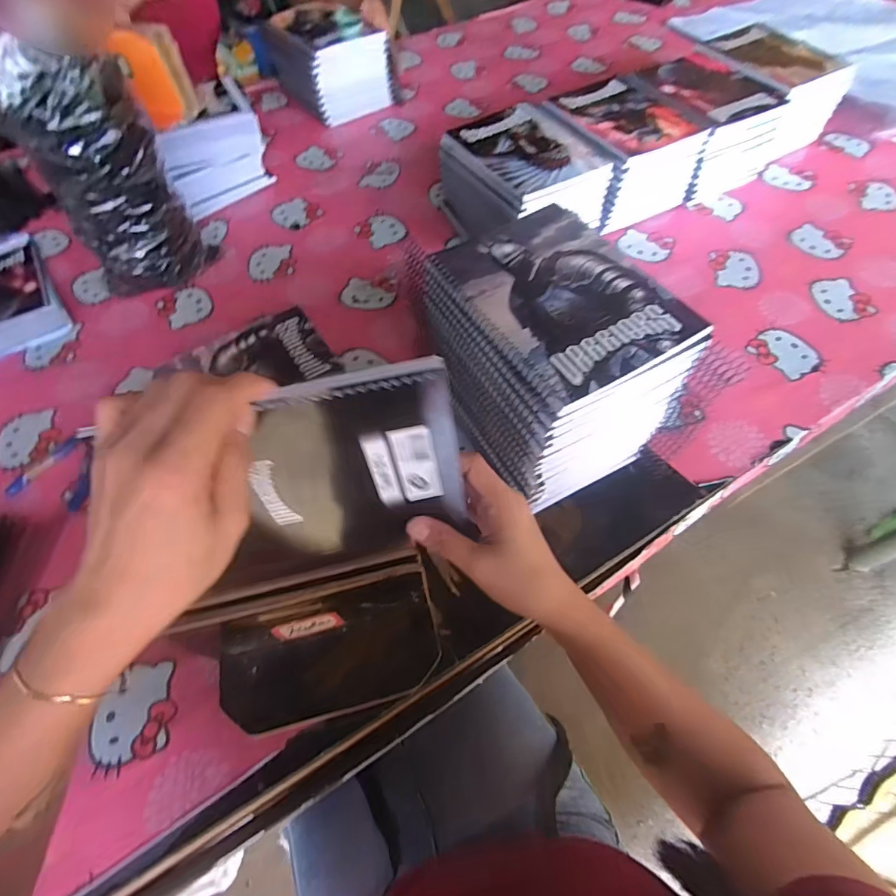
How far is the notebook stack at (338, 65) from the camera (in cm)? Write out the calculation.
Endpoints: (309, 4), (353, 121)
Actual size: about 24.8 cm
Apparent size = sqrt((353 - 309)^2 + (121 - 4)^2) = 125 px
Focal length: about 490 px
Distance from the camera = focal length * actual size / apparent size = 490 * 24.8 / 125 = 97.2 cm
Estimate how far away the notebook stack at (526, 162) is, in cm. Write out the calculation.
Endpoints: (439, 170), (612, 170)
Actual size: about 25.9 cm
Apparent size = 612 - 439 = 173 px
Distance from the camera = focal length * actual size / apparent size = 490 * 25.9 / 173 = 73.4 cm
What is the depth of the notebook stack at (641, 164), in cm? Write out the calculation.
Endpoints: (606, 79), (667, 211)
Actual size: about 22.9 cm
Apparent size = sqrt((667 - 606)^2 + (211 - 79)^2) = 145 px
Distance from the camera = focal length * actual size / apparent size = 490 * 22.9 / 145 = 77.4 cm
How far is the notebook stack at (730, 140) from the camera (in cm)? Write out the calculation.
Endpoints: (695, 51), (749, 181)
Actual size: about 22.9 cm
Apparent size = sqrt((749 - 695)^2 + (181 - 51)^2) = 141 px
Distance from the camera = focal length * actual size / apparent size = 490 * 22.9 / 141 = 79.6 cm
